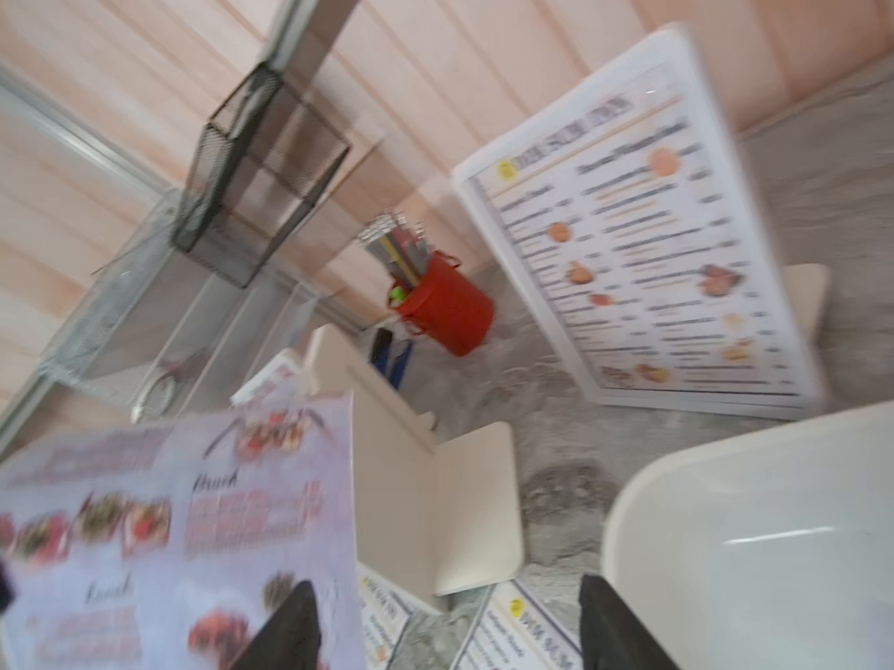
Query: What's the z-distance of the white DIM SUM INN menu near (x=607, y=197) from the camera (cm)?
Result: 25.4 centimetres
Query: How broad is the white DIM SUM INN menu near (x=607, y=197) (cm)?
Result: 16.5 centimetres
